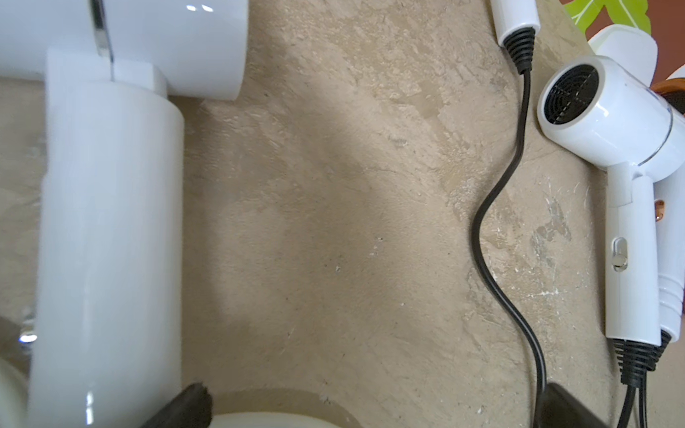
Question: Tell me the distance from the camera to the spot at pixel (142, 271).
Answer: 4.0 inches.

Question: Guess how far the spot at pixel (108, 420) is from the lens.
Answer: 3.5 inches.

Question: I want to know how far the spot at pixel (430, 360) is from the camera.
Answer: 6.8 inches.

Question: how far is the spot at pixel (293, 67) from the spot at pixel (124, 184) in real life
Answer: 4.4 inches.

Question: Between the spot at pixel (462, 254) and the spot at pixel (153, 191), how far is it?
Answer: 6.4 inches.

Question: how much behind the spot at pixel (124, 184) is the spot at pixel (293, 67)
Answer: 3.3 inches.

